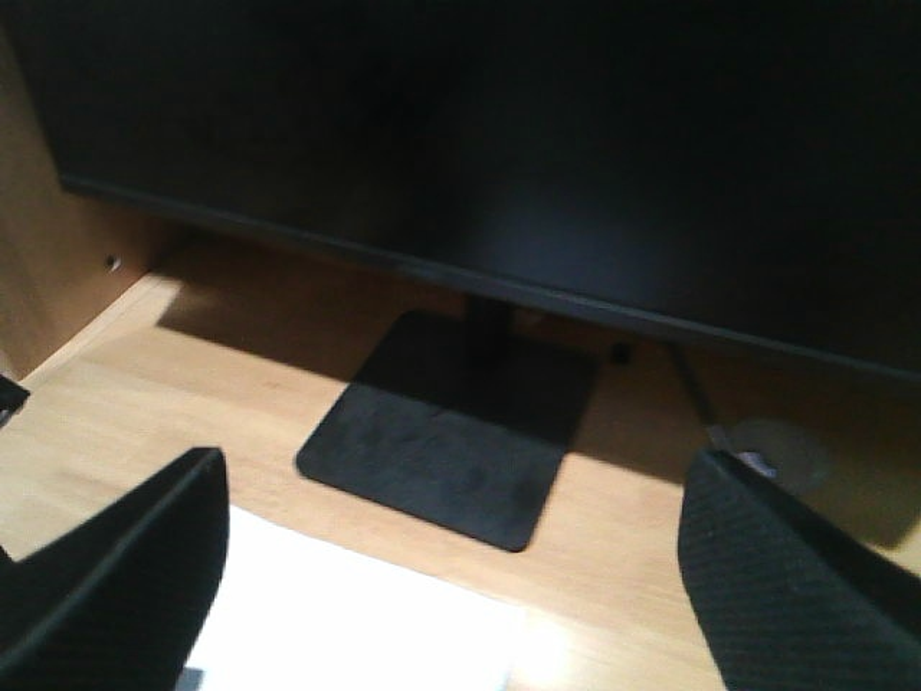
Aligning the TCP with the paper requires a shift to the left.
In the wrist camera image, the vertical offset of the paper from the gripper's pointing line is 23.7 cm down.
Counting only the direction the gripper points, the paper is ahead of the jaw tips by 22.7 cm.
